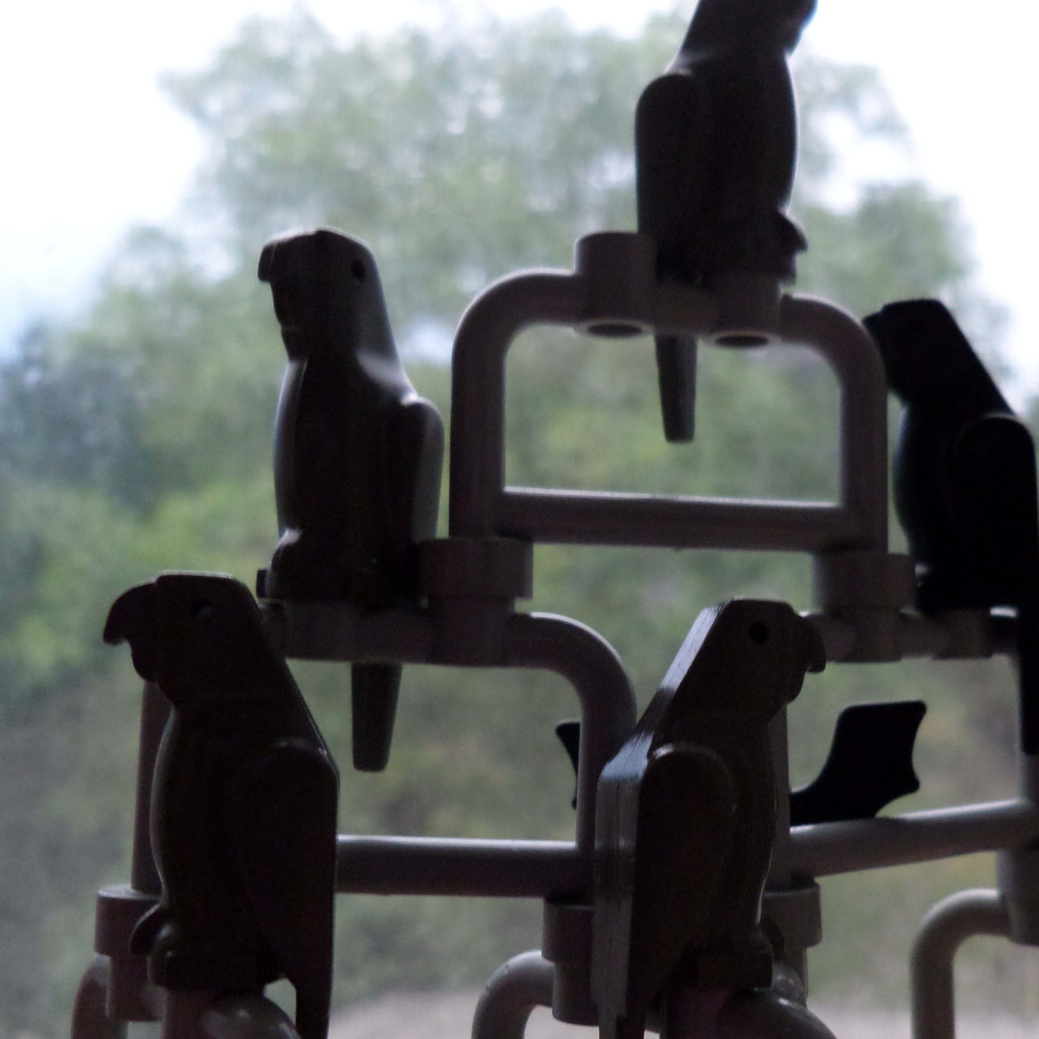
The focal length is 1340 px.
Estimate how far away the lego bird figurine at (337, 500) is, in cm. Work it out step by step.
Opposite edges: (354, 238), (354, 765)
Actual size ≈ 2.9 cm
Size in the image = 765 - 238 = 527 px
Distance = focal length · actual size / size in the image = 1340 · 2.9 / 527 = 7.4 cm
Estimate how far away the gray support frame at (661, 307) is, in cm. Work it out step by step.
Opposite edges: (451, 391), (885, 391)
Actual size ≈ 2.6 cm
Size in the image = 885 - 451 = 434 px
Distance = focal length · actual size / size in the image = 1340 · 2.6 / 434 = 8.0 cm
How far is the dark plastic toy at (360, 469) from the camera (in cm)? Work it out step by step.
Opposite edges: (357, 240), (357, 769)
Actual size ≈ 2.9 cm
Size in the image = 769 - 240 = 529 px
Distance = focal length · actual size / size in the image = 1340 · 2.9 / 529 = 7.3 cm
